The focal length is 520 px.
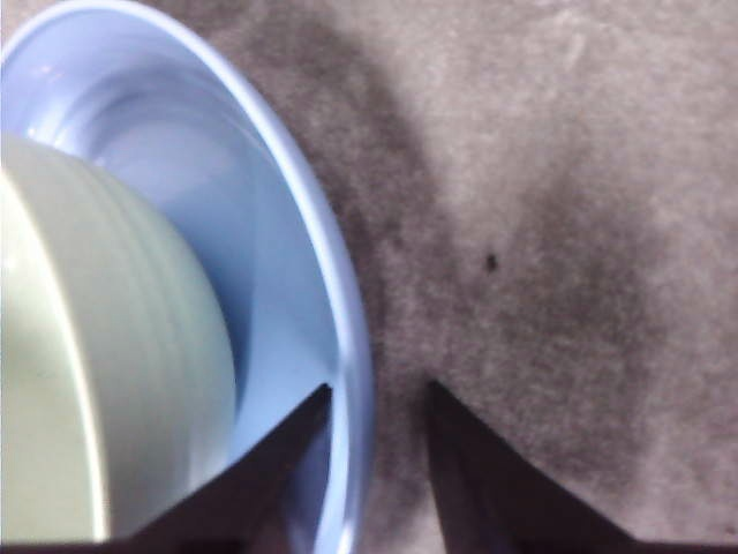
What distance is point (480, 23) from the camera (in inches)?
4.15

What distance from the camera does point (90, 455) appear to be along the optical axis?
9.0 cm

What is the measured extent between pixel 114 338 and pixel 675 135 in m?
0.105

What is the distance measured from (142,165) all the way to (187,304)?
2.53 inches

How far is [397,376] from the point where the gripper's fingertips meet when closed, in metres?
0.007

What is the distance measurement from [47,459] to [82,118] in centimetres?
11.0

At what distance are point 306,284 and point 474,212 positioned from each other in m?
0.044

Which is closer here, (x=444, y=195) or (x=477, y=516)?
(x=477, y=516)

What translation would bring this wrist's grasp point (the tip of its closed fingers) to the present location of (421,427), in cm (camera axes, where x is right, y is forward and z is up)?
(0.9, 0.1, -0.7)

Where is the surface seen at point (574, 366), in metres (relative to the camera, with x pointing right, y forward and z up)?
(0.039, 0.103, -0.018)

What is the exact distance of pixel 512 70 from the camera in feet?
0.338

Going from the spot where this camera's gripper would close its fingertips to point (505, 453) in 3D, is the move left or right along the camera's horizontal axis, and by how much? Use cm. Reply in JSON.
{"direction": "right", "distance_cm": 2.1}

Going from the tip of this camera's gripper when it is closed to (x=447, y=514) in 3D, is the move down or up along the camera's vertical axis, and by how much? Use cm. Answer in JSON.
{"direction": "down", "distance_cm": 1.7}

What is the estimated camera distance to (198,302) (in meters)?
0.120

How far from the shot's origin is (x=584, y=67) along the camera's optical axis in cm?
9.6

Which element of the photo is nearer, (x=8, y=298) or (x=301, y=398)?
(x=301, y=398)

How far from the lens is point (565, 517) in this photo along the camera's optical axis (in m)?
0.070

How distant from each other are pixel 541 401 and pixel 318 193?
0.206 feet

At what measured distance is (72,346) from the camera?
0.090m

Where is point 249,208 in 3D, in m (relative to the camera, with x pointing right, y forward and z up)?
(-0.033, 0.135, 0.017)

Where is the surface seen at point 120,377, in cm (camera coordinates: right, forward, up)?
(-4.7, 9.5, -1.9)

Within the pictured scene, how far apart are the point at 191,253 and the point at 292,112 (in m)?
0.045

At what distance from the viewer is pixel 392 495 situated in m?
0.132

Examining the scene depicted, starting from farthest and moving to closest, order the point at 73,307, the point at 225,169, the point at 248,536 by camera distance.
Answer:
the point at 225,169 > the point at 73,307 > the point at 248,536

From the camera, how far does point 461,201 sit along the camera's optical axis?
0.112m

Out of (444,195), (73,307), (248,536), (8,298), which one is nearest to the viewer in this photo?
(248,536)

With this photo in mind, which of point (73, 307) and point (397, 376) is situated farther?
point (397, 376)
